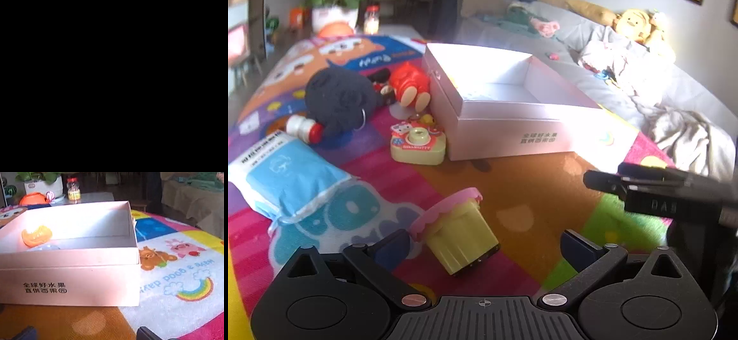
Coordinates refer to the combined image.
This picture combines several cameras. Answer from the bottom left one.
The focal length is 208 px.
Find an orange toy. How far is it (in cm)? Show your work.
Location: (37, 236)
Endpoints: (22, 240), (52, 232)
Size in the image = √((52 − 22)² + (240 − 232)²) = 31 px
Real size ≈ 5.6 cm
Depth = focal length × real size / size in the image = 208 × 5.6 / 31 = 37.6 cm
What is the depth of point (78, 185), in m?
1.222
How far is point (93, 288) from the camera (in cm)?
20.7
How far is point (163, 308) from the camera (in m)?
0.203
